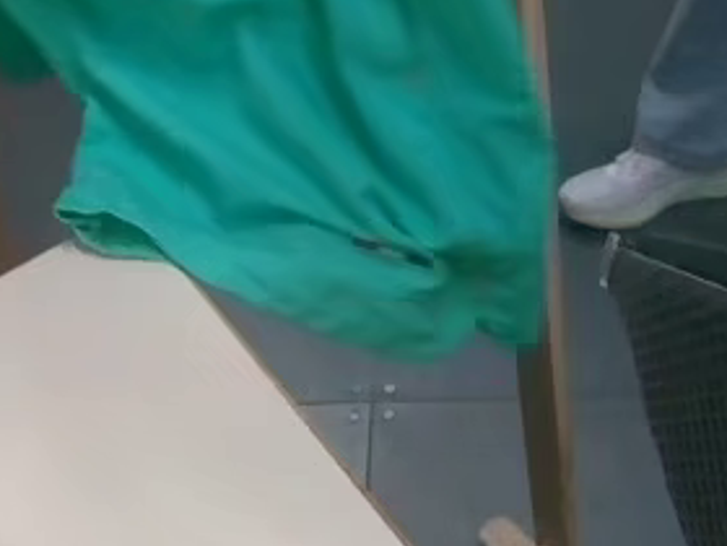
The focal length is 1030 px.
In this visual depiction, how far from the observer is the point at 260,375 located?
1.292 ft

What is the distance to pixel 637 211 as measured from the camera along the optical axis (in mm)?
1402

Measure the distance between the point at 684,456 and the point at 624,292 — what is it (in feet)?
0.059

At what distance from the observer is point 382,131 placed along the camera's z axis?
1.339 feet

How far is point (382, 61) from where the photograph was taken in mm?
396

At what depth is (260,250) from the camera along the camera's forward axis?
44.2cm

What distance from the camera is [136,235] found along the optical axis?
18.21 inches

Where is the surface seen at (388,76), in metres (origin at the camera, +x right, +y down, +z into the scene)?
(0.009, -0.076, 0.399)

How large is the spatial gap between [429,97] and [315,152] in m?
0.053

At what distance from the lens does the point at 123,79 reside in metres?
0.419

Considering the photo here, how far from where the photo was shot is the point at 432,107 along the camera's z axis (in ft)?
1.324

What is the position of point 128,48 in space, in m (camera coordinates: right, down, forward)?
(-0.097, -0.093, 0.412)

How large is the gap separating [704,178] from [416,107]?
41.64 inches

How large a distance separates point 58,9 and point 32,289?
5.19 inches

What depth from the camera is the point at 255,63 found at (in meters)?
0.411

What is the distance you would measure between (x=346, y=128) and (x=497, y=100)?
6.4 centimetres

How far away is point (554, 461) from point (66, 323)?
24.84 inches

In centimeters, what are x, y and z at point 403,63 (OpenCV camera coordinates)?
(1.5, -8.0, 39.6)
